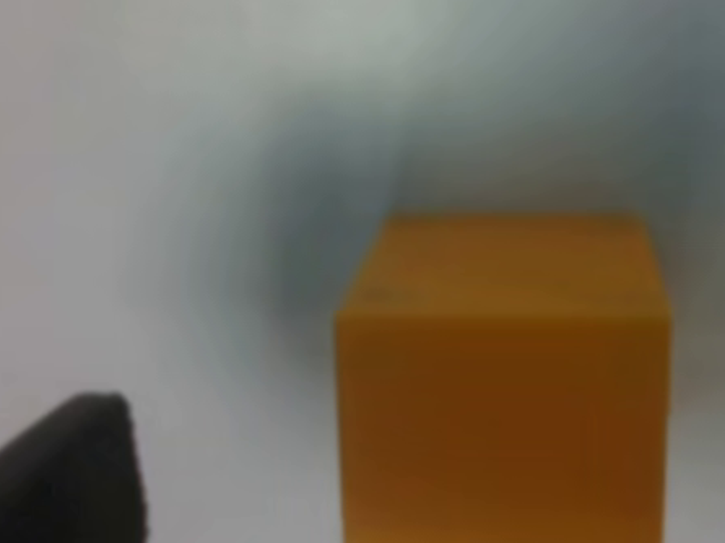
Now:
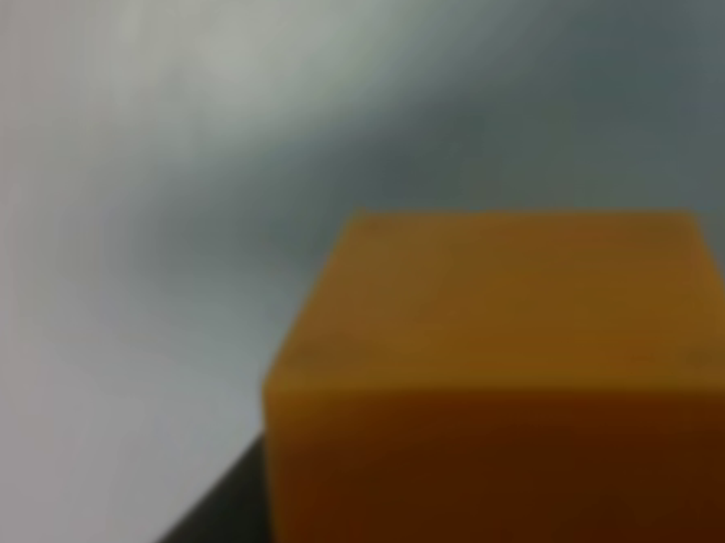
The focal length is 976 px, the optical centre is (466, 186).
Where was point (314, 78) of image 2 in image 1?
out of view
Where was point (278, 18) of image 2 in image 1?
out of view
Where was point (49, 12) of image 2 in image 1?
out of view
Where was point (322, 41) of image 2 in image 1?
out of view
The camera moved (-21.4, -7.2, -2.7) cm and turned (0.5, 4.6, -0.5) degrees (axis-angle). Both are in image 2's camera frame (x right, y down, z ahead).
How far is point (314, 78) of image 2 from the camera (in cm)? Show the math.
In image 1: out of view, so can't triangulate
Depth ≈ 15.8 cm
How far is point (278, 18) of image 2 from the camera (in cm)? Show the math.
In image 1: out of view, so can't triangulate
Depth ≈ 15.6 cm
